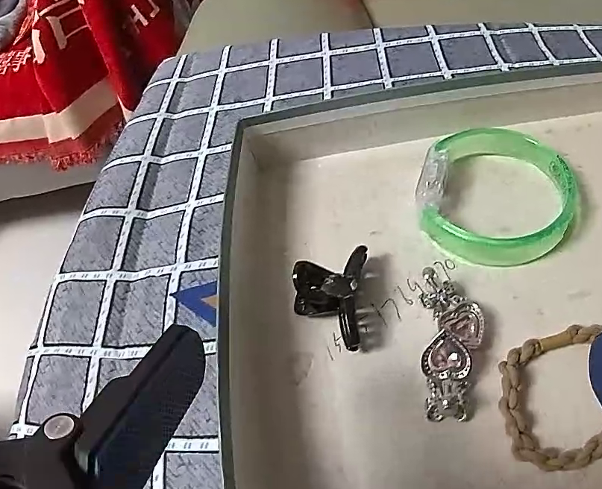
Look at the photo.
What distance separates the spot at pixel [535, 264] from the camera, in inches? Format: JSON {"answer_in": 7}
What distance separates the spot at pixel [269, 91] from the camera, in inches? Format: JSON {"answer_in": 12}
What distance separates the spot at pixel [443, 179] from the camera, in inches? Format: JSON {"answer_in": 8}
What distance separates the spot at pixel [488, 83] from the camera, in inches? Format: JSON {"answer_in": 8}
